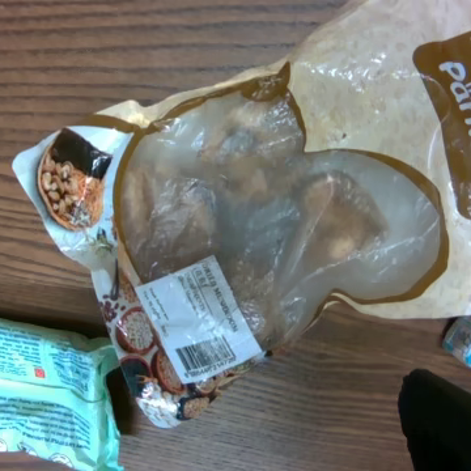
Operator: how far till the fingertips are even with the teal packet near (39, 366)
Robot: about 0.087 m
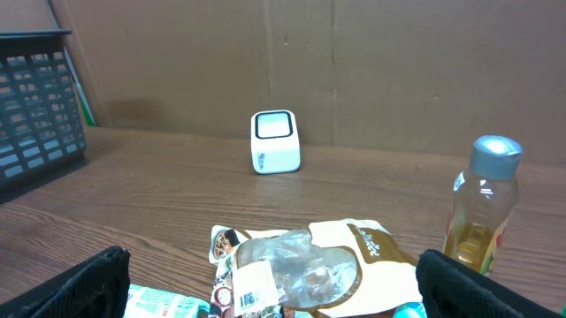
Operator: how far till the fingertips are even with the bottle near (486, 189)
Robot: about 0.138 m
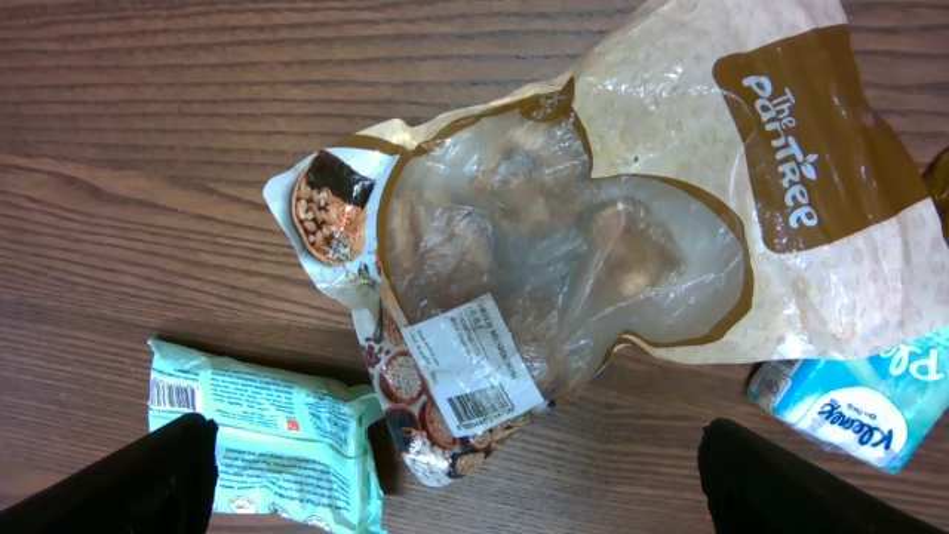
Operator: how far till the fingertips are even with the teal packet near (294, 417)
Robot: about 0.088 m
